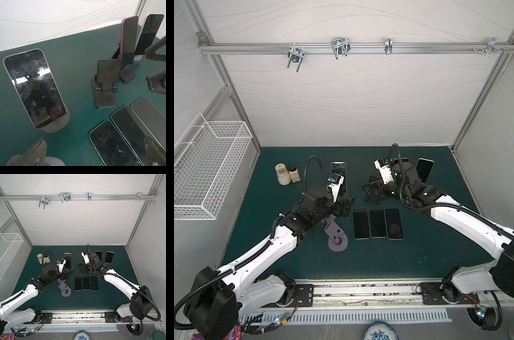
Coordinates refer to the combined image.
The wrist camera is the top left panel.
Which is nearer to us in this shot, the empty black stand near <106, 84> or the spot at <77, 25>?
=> The empty black stand near <106, 84>
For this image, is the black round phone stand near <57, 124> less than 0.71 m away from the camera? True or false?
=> True
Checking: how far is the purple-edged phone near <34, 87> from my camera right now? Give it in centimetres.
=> Around 23.2 cm
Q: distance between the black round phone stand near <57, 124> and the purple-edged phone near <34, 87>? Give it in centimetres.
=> Around 12.0 cm
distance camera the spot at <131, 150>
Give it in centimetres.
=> Around 25.5 cm
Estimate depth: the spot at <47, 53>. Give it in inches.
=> Around 18.3 in
